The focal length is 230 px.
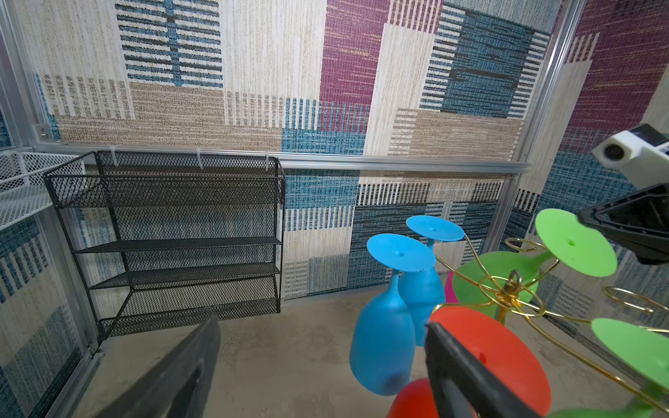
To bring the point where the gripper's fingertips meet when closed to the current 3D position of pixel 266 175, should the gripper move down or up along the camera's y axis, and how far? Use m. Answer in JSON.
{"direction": "up", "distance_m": 0.106}

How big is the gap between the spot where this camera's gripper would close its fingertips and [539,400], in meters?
0.158

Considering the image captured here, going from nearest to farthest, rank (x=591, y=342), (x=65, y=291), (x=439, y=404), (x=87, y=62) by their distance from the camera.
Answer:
1. (x=439, y=404)
2. (x=87, y=62)
3. (x=65, y=291)
4. (x=591, y=342)

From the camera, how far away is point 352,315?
2.074ft

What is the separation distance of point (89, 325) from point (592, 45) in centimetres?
139.1

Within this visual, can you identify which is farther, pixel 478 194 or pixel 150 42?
pixel 478 194

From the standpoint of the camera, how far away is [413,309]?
13.58 inches

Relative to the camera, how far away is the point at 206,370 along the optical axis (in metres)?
0.082

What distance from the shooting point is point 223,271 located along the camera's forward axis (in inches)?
22.34

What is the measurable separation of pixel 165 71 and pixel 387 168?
50.2 centimetres

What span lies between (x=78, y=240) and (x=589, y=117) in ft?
4.118

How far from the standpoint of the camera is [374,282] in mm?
784

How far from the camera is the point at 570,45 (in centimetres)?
65.4

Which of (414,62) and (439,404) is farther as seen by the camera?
(414,62)

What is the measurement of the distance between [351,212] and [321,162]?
19.4 cm

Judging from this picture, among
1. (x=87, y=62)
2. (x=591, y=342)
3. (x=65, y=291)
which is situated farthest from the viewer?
(x=591, y=342)

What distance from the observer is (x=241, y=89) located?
18.81 inches

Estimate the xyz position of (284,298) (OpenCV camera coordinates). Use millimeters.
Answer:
(-110, 264, 688)

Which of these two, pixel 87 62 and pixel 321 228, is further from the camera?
pixel 321 228

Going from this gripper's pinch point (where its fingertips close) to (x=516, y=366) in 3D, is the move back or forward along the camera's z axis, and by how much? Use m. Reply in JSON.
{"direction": "forward", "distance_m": 0.069}

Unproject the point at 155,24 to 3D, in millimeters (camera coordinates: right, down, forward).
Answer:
(-287, -289, 405)

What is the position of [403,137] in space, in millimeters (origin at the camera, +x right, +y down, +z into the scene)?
(223, -165, 633)

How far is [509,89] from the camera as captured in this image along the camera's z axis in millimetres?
682

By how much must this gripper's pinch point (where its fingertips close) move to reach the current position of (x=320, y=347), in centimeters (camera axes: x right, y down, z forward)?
(-0.1, 26.3, 44.5)

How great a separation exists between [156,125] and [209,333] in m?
0.501

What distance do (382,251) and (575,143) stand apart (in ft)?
2.533

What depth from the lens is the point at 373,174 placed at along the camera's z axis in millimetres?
651
